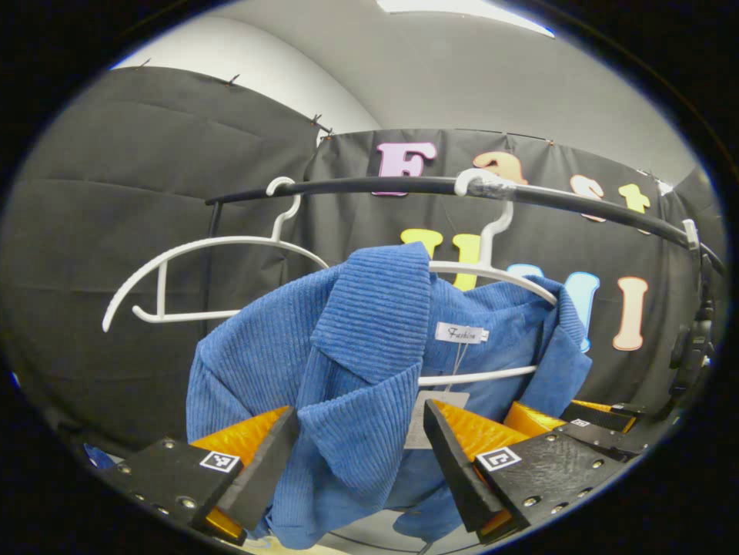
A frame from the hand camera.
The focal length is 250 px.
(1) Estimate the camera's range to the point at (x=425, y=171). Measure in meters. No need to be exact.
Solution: 1.00
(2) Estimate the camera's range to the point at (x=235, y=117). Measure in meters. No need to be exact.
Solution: 0.80
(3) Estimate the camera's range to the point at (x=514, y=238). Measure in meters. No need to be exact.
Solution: 0.81
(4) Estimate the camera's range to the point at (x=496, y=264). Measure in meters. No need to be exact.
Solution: 0.82
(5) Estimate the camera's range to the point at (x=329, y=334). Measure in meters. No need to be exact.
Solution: 0.13
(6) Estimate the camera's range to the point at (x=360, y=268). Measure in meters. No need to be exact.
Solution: 0.15
